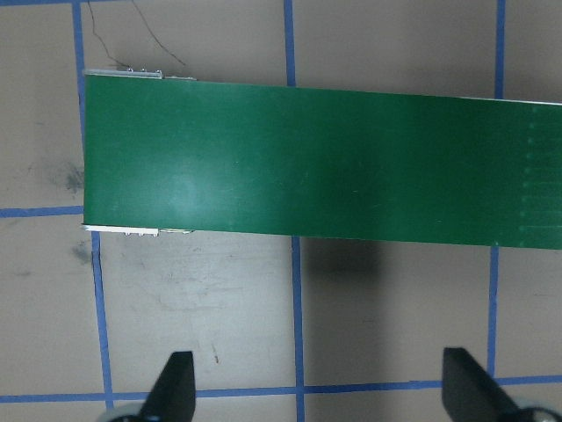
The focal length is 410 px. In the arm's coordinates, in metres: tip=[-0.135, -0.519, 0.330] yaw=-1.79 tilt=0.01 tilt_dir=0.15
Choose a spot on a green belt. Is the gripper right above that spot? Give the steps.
Green belt: pixel (186, 154)
Where the gripper would land: (294, 232)
Gap right in the image ≈ -0.111 m
Gap up in the image ≈ 0.093 m
Image right, in the arm's axes = (cos(yaw), sin(yaw)) = (cos(-1.79), sin(-1.79)) = (-0.217, -0.976)
Image up, in the arm's axes = (-sin(yaw), cos(yaw)) = (0.976, -0.217)
Move = gap right · image right + gap up · image up = -0.111 · (-0.217, -0.976) + 0.093 · (0.976, -0.217) = (0.115, 0.088) m
Target = tip + move = (-0.135, -0.519) + (0.115, 0.088) = (-0.020, -0.431) m
Distance to move = √(0.115² + 0.088²) = 0.145 m
Lined up (within 0.02 m)? 0.145 ≥ 0.02, so no
